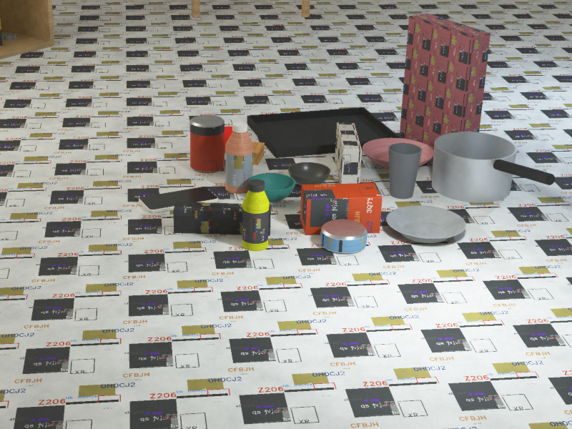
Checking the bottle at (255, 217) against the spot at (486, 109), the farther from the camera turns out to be the spot at (486, 109).
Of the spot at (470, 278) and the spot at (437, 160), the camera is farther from the spot at (437, 160).
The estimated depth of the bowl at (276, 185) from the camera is 2.11 meters.
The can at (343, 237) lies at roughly 1.84 meters from the camera.
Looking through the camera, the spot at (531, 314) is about 1.67 meters away.
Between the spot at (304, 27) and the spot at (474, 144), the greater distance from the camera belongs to the spot at (304, 27).
